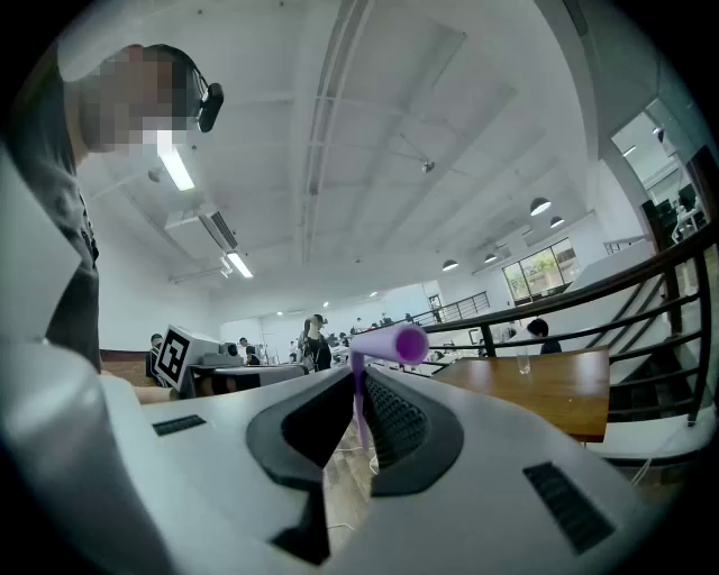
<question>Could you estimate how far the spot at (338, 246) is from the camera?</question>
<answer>4.98 meters</answer>
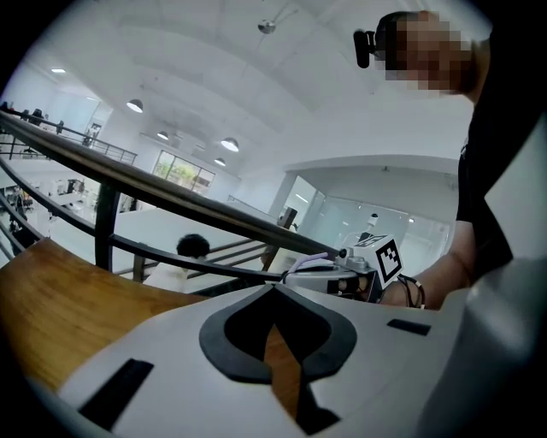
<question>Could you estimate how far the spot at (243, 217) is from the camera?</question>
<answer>0.43 meters</answer>
